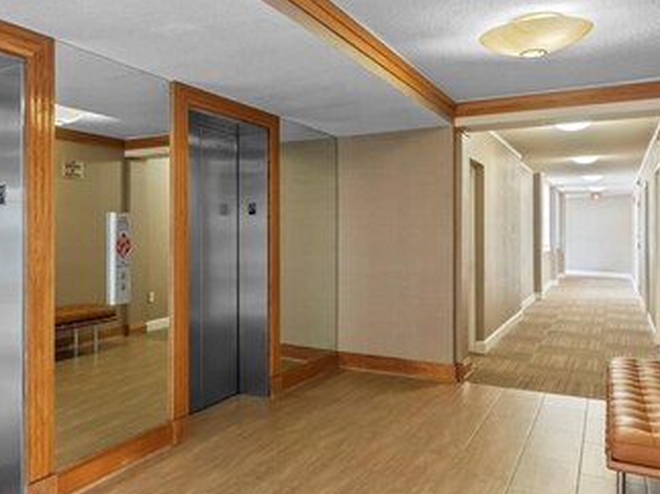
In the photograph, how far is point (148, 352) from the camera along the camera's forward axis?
15.0 ft

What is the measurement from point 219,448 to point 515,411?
8.76 feet

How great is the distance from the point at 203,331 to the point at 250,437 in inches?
38.1

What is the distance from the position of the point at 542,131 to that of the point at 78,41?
672 cm

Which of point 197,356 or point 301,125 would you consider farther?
point 301,125

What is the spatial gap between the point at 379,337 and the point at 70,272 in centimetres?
411

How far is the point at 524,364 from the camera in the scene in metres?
7.70

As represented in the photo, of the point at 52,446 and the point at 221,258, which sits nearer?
the point at 52,446

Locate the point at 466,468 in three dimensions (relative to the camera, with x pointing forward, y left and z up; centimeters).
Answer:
(434, -84, -144)

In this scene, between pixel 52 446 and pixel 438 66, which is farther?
pixel 438 66

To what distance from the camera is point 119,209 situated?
414cm

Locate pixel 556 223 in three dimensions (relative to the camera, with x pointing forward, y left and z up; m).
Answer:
(19.27, -6.16, 0.68)

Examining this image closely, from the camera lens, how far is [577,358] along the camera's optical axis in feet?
26.7

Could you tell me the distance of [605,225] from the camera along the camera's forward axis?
70.6 feet

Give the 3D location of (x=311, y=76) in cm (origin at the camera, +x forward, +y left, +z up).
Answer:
(439, 15, 119)

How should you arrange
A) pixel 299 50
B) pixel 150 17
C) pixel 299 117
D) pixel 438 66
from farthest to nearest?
pixel 299 117
pixel 438 66
pixel 299 50
pixel 150 17

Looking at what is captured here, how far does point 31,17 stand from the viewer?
292 cm

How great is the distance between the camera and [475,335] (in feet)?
27.0

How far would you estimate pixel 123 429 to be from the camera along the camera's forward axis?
4043 millimetres

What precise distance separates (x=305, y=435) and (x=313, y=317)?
7.18 ft

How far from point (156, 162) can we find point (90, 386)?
1657 millimetres

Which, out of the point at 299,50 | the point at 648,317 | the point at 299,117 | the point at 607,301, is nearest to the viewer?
the point at 299,50

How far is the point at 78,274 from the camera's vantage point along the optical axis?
3.70m
